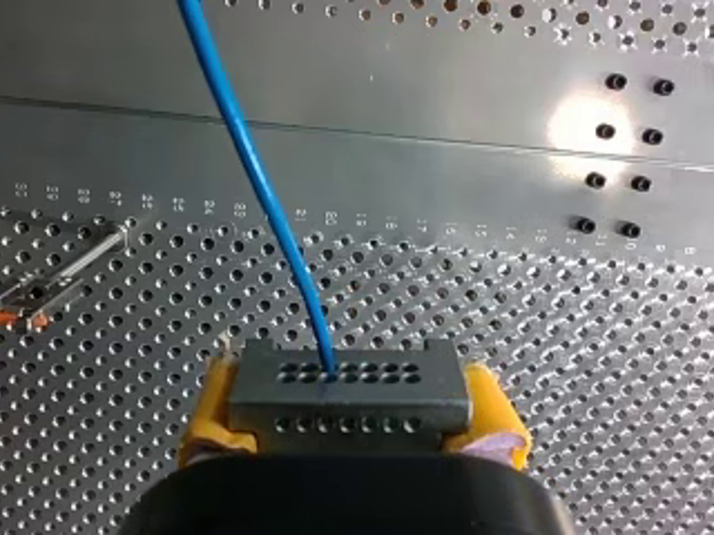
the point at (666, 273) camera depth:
46.0 centimeters
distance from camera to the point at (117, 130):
42.2 centimeters
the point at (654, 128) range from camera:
43.3 centimeters
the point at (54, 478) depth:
48.8 centimeters
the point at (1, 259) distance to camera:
44.2 centimeters
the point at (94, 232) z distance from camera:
44.0 centimeters
